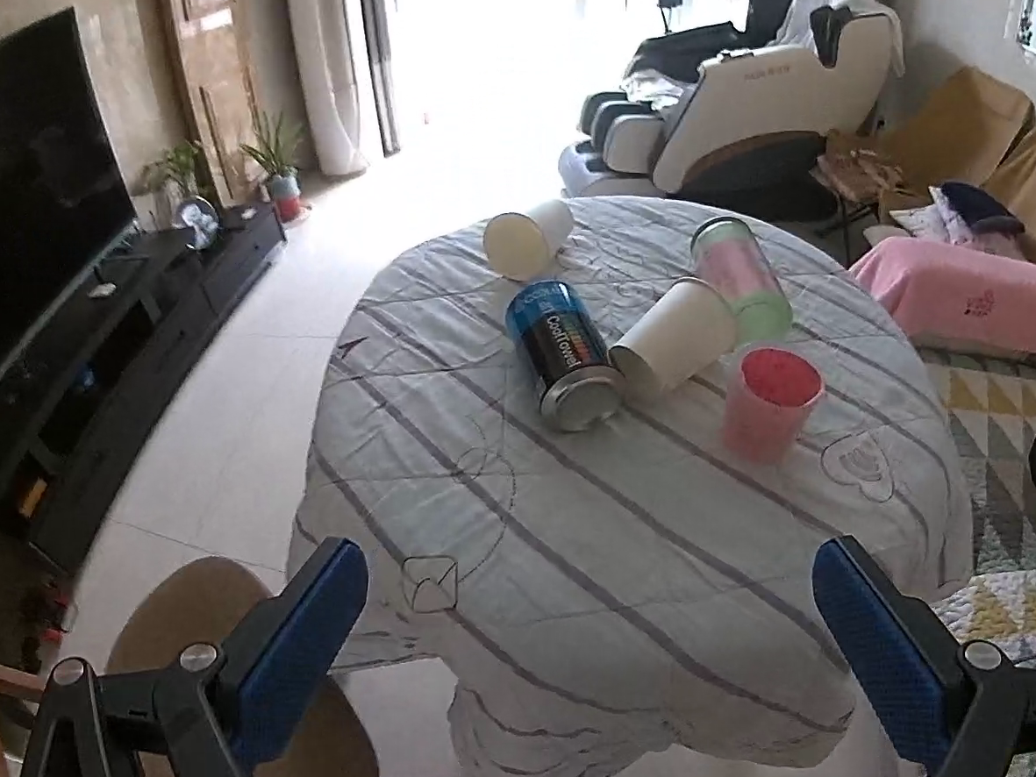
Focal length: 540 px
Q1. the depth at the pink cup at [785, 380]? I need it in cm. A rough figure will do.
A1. Somewhere near 38 cm.

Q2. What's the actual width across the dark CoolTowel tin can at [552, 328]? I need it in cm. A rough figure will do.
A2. 5 cm

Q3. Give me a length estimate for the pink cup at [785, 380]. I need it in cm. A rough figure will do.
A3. I'd guess 8 cm.

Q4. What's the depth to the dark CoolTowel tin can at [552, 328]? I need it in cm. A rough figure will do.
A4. About 39 cm from the camera.

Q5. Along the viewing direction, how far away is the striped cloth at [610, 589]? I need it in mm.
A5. Maybe 308 mm.

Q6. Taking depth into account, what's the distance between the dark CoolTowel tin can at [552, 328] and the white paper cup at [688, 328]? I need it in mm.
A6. Around 102 mm.

